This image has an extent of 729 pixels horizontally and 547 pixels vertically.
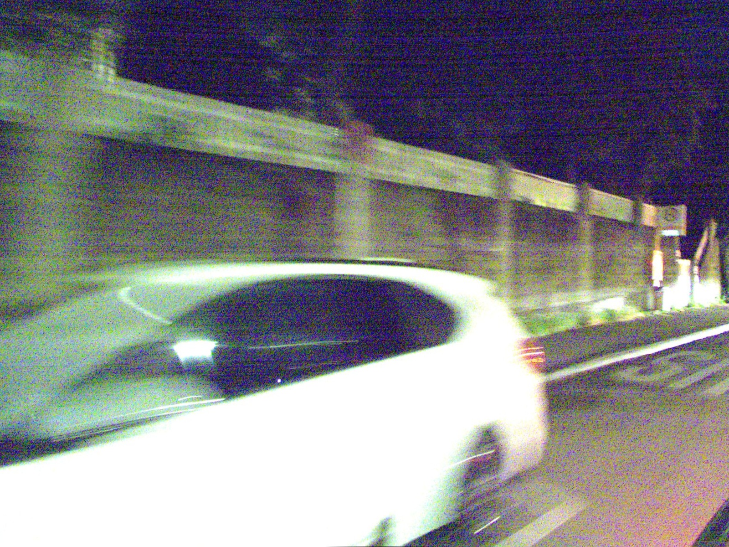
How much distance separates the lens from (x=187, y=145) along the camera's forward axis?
5484 mm

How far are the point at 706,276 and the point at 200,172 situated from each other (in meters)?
20.6

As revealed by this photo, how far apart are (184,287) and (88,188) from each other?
3.80 meters

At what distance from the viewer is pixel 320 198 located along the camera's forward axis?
644 centimetres

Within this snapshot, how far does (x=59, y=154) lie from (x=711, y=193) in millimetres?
26156

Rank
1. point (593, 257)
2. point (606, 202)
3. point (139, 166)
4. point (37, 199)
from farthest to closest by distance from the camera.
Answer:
point (606, 202), point (593, 257), point (139, 166), point (37, 199)

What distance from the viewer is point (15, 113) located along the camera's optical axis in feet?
14.9

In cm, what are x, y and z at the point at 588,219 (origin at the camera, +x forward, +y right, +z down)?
(1139, 578, -132)

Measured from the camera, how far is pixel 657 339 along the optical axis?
9.15m

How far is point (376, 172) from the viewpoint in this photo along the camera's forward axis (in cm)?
721

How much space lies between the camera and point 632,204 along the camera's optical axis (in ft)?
44.8

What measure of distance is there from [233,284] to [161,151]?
3.93m

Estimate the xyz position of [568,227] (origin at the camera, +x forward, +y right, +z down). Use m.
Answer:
(10.70, 4.95, -1.08)

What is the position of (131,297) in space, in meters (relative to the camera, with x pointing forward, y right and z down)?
(1.62, -0.81, 0.08)

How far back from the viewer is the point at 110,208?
16.1 feet

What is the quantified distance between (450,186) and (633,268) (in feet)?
26.9

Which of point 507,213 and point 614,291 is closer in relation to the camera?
point 507,213

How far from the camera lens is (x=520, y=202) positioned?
9.41 m

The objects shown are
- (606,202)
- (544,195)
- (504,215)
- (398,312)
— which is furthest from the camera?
(606,202)

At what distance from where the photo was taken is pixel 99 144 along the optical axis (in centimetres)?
485

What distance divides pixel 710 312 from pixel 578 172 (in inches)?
252

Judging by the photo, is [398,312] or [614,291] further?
[614,291]
